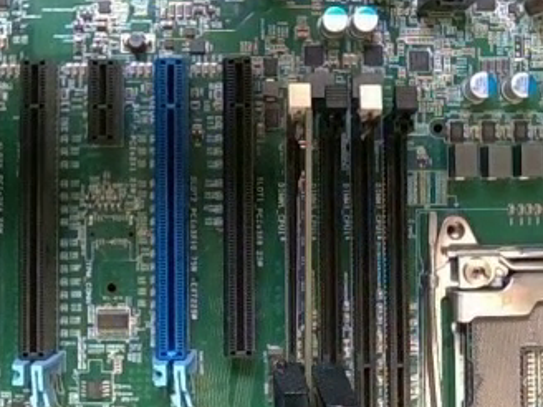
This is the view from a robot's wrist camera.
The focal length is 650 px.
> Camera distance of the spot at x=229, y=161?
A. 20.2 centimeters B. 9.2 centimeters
A.
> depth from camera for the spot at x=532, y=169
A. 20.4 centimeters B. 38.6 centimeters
A.
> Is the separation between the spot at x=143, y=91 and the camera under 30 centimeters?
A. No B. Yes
B.
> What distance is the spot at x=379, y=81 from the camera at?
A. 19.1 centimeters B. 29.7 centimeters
A.
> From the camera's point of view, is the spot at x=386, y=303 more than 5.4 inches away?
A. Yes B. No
A.
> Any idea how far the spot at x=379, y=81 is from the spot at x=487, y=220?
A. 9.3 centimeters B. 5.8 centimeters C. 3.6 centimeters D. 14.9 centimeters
B.
